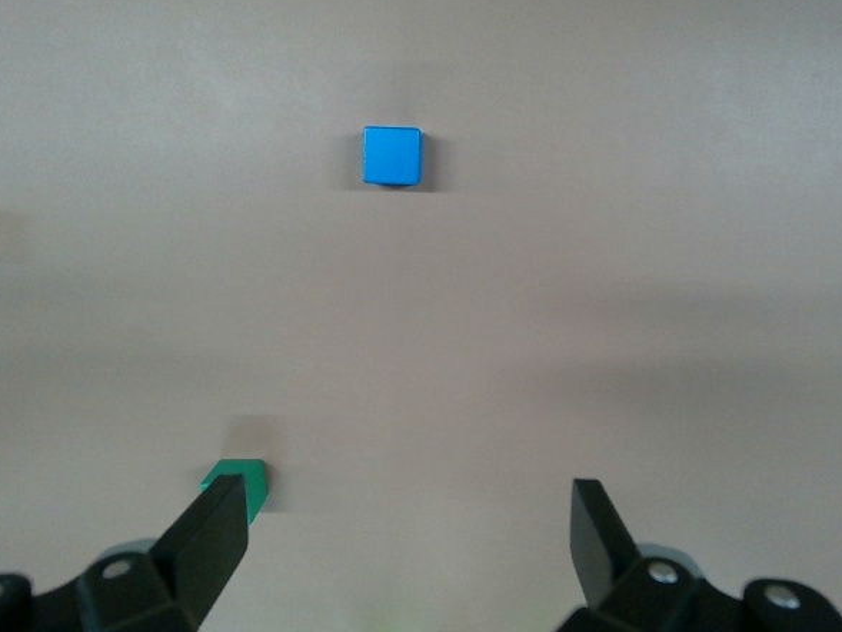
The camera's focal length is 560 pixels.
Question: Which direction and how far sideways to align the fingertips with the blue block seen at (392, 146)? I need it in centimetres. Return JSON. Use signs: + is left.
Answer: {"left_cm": 3.7}

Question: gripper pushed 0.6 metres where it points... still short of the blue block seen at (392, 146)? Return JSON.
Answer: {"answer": false}

